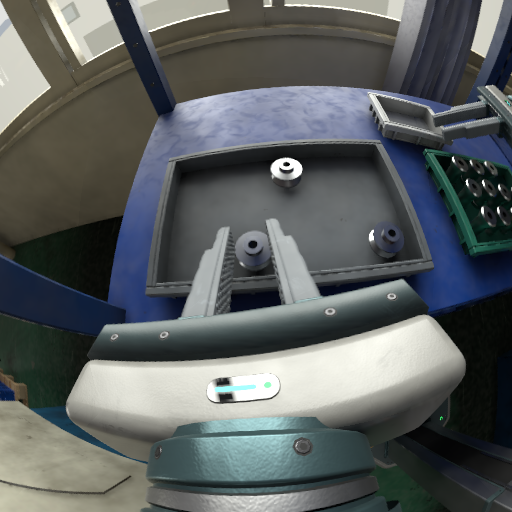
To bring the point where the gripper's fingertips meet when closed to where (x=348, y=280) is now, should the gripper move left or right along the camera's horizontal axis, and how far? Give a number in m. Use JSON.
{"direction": "right", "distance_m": 0.093}

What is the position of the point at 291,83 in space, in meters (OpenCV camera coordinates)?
(0.157, -0.763, 0.796)

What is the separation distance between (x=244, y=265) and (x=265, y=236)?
0.038m

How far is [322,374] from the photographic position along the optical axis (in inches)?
1.98

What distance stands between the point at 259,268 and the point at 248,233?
3.9 cm

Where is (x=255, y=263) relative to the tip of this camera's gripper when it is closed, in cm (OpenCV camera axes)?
(0.5, 2.7, 2.2)

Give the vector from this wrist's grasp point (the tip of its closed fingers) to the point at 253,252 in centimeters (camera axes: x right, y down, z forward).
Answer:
(0.3, 1.6, 1.8)

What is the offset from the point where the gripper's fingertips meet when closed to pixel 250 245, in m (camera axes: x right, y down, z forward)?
(0.000, 0.008, 0.032)

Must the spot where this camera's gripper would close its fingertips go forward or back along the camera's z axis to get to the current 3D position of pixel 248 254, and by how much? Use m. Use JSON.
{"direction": "forward", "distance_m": 0.023}

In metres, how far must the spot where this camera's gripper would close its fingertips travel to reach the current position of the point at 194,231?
0.095

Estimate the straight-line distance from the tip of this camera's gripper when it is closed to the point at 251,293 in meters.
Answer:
0.062

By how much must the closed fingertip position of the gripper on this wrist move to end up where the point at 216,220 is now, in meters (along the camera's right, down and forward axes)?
(-0.043, -0.025, 0.066)

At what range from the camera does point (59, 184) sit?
1159mm

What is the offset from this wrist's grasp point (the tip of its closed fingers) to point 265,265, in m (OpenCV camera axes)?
(0.016, 0.029, 0.034)

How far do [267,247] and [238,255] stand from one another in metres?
0.031

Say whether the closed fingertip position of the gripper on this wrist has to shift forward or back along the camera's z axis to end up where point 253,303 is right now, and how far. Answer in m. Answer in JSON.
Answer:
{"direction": "forward", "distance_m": 0.026}

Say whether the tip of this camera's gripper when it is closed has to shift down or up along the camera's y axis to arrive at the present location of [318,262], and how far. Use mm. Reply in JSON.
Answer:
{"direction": "down", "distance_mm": 26}

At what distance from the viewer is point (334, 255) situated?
240 mm

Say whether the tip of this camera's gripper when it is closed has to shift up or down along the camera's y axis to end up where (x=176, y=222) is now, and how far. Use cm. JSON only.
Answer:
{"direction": "up", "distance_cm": 2.4}

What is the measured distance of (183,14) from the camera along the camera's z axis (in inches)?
97.18
